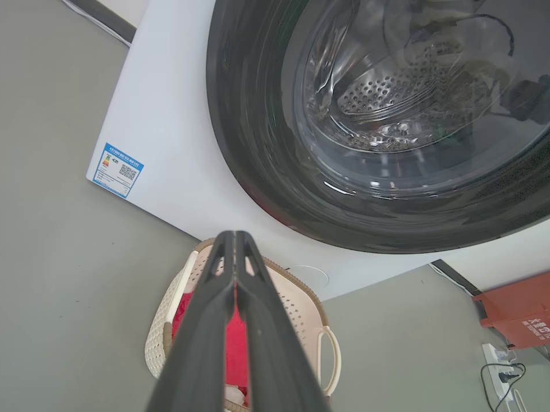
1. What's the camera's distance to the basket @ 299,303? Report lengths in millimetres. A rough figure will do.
The basket @ 299,303 sits about 550 mm away.
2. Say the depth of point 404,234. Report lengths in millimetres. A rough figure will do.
433 mm.
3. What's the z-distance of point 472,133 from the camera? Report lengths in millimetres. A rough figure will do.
394 mm or so.
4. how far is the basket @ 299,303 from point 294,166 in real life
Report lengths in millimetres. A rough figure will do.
About 292 mm.
